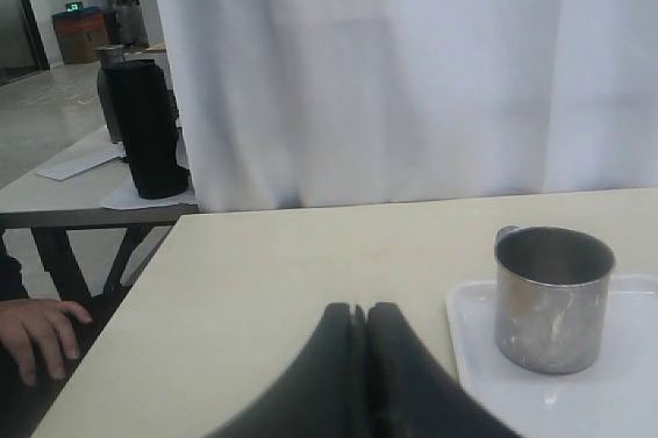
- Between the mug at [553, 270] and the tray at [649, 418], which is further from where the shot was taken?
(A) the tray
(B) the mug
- B
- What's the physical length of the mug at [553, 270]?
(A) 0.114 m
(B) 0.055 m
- A
